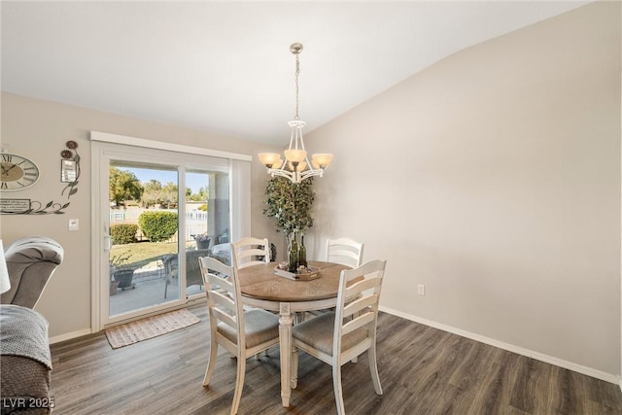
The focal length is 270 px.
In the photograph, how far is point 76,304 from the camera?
2.75 metres

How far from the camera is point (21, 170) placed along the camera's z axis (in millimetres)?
2443

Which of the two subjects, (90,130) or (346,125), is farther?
(346,125)

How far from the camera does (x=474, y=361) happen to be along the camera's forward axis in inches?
95.2

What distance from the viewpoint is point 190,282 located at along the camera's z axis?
3656mm

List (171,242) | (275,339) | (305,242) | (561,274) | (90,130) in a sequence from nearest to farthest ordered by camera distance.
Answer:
1. (275,339)
2. (561,274)
3. (90,130)
4. (171,242)
5. (305,242)

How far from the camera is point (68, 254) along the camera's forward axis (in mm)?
2691

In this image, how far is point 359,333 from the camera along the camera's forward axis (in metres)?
1.92

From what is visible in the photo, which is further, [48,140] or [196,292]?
[196,292]

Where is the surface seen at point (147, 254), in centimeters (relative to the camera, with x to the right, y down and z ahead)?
(-200, 57, 332)

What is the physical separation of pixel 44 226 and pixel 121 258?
0.77m

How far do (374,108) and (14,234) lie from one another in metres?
3.99

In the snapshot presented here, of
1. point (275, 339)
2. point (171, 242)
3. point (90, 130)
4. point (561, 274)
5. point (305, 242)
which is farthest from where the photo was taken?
point (305, 242)

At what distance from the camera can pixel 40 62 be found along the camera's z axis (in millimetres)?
2184

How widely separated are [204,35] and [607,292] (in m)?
3.85

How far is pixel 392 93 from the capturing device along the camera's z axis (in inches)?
136

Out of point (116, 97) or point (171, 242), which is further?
point (171, 242)

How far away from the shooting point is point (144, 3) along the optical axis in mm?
1893

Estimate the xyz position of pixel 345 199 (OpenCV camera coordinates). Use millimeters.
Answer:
(498, -112, 3932)

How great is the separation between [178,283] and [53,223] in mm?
1450

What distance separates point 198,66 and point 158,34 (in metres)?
0.44

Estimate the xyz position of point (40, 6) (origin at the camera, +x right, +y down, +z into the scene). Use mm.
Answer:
(-1779, -1322, 1789)

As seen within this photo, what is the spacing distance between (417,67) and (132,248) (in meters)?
3.94
